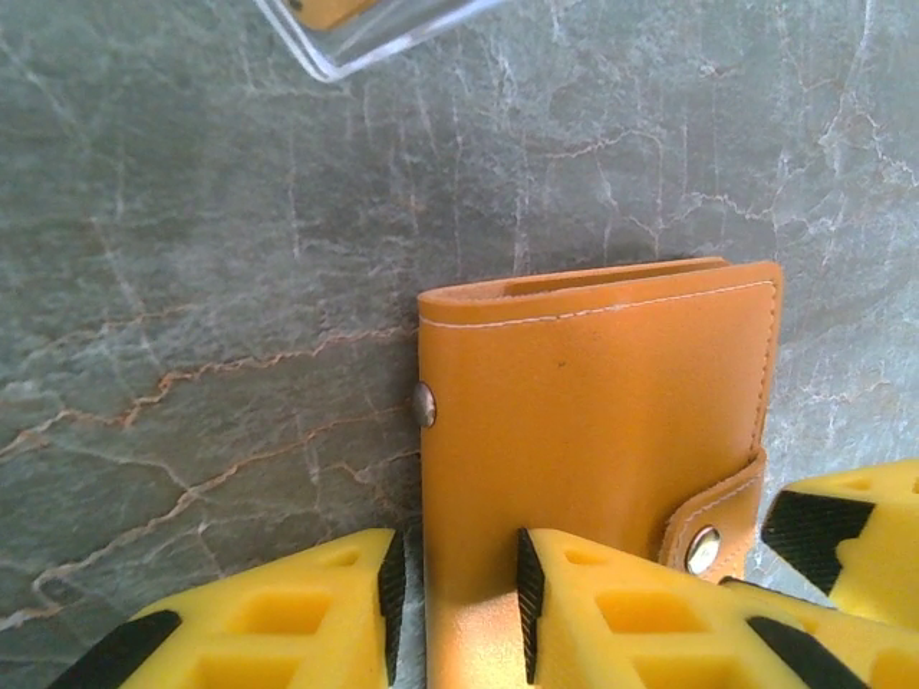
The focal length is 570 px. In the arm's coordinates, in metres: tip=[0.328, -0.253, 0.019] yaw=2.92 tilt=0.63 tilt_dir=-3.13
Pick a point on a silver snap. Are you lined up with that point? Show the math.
Silver snap: pixel (422, 401)
Going straight down, the gripper lands at: (459, 554)
Offset right in the image ≈ -0.006 m
Offset up in the image ≈ 0.029 m
Image right, in the arm's axes = (cos(yaw), sin(yaw)) = (cos(2.92), sin(2.92)) = (-0.976, 0.220)
Image up, in the arm's axes = (-sin(yaw), cos(yaw)) = (-0.220, -0.976)
Move = offset right × image right + offset up × image up = -0.006 × (-0.976, 0.220) + 0.029 × (-0.220, -0.976) = (-0.001, -0.030) m
New position = tip + move = (0.328, -0.253) + (-0.001, -0.030) = (0.327, -0.283) m
Length of the move = √((-0.001)² + (-0.030)²) = 0.030 m
Lined up (within 0.02 m)? 0.030 ≥ 0.02, so no
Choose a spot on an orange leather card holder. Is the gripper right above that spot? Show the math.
Orange leather card holder: pixel (600, 395)
Going straight down, the gripper lands at: (459, 554)
Offset right in the image ≈ 0.021 m
Offset up in the image ≈ 0.026 m
Image right, in the arm's axes = (cos(yaw), sin(yaw)) = (cos(2.92), sin(2.92)) = (-0.976, 0.220)
Image up, in the arm's axes = (-sin(yaw), cos(yaw)) = (-0.220, -0.976)
Move = offset right × image right + offset up × image up = 0.021 × (-0.976, 0.220) + 0.026 × (-0.220, -0.976) = (-0.026, -0.021) m
New position = tip + move = (0.328, -0.253) + (-0.026, -0.021) = (0.302, -0.274) m
Length of the move = √((-0.026)² + (-0.021)²) = 0.033 m
Lined up (within 0.02 m)? 0.033 ≥ 0.02, so no
